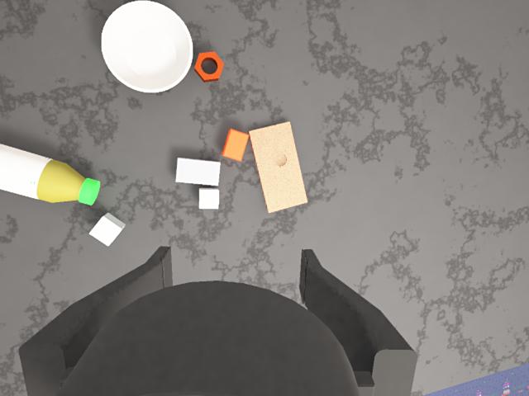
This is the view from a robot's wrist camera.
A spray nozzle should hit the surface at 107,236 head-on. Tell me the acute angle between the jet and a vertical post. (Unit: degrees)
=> 0 degrees.
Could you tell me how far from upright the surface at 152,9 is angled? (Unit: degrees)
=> 28 degrees.
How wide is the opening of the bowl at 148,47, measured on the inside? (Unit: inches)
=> 4 in.
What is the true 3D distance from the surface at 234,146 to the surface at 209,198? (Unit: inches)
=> 3 in.
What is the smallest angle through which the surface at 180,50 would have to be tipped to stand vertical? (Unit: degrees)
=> 38 degrees.
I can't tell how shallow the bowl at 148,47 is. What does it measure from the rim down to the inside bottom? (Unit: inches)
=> 1 in.
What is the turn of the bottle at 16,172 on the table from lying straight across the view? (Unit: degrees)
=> 19 degrees.
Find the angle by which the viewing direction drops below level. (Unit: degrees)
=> 76 degrees.
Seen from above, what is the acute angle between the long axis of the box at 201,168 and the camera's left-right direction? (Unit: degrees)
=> 6 degrees.
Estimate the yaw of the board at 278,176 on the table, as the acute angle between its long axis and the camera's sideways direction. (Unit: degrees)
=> 76 degrees.
